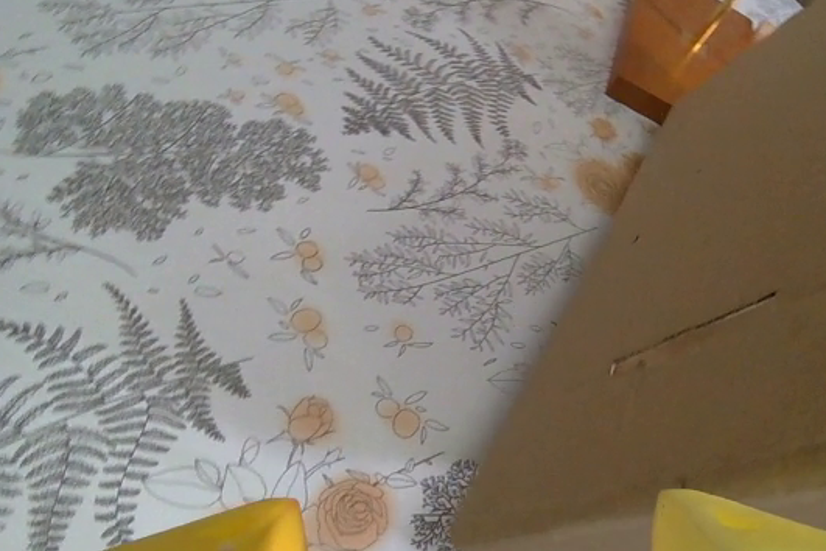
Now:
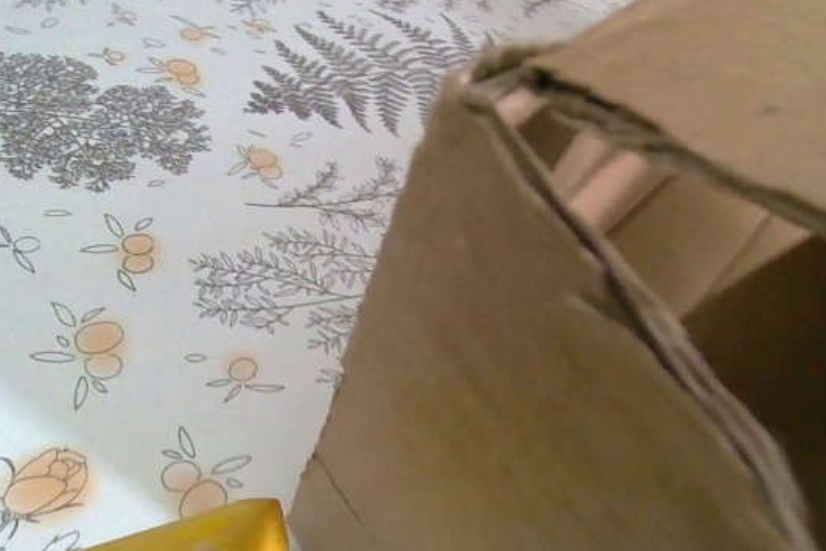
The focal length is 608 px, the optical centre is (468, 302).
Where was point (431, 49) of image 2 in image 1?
[460, 62]
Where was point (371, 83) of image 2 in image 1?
[425, 99]
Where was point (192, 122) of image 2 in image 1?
[310, 147]
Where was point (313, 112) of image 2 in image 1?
[391, 129]
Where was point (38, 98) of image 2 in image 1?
[197, 139]
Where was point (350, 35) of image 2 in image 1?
[399, 56]
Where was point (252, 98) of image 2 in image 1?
[345, 122]
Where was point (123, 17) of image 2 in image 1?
[231, 59]
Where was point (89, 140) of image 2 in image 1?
[245, 170]
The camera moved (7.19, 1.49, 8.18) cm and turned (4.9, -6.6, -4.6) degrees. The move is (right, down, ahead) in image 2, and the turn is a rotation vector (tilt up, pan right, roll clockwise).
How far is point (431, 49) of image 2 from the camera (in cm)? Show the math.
In image 1: (460, 62)
Lens distortion: small
Without the rotation = (460, 62) rotated by (-4.9, 6.6, 4.6) degrees = (546, 122)
Shift in x = 546 - 431 = 115 px
Pixels from centre = 546 - 468 = 78 px
Depth = (focal length × move right - pixels from centre × move ahead) / shift = (608 × 7.19 - 78 × 8.18) / 115 = (4371.52 - 638.04) / 115 = 3733.48 / 115 = 32.5 cm
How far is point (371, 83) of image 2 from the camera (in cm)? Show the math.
In image 1: (425, 99)
Lens distortion: small
Without the rotation = (425, 99) rotated by (-4.9, 6.6, 4.6) degrees = (509, 155)
Shift in x = 509 - 371 = 138 px
Pixels from centre = 509 - 468 = 41 px
Depth = (focal length × move right - pixels from centre × move ahead) / shift = (608 × 7.19 - 41 × 8.18) / 138 = (4371.52 - 335.38) / 138 = 4036.14 / 138 = 29.2 cm
